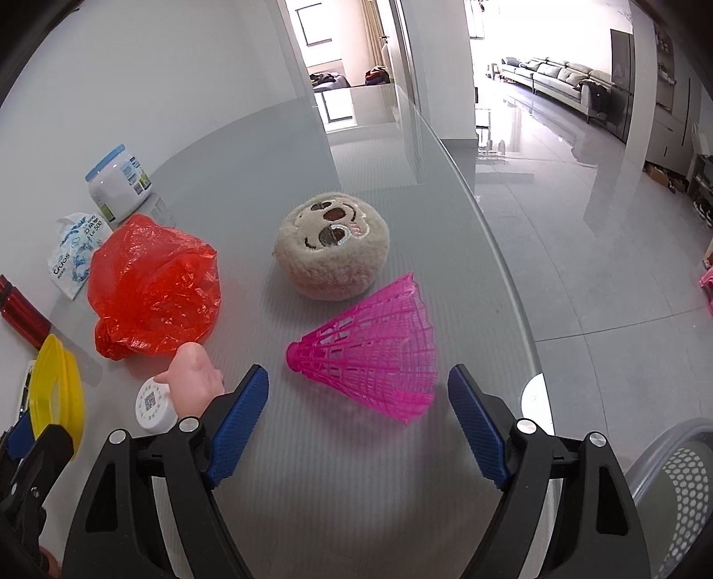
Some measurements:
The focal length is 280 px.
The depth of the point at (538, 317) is 35.3in.
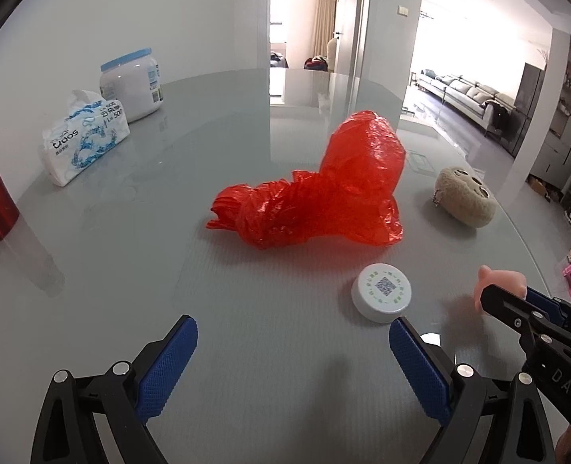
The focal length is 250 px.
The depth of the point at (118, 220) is 8.0in.
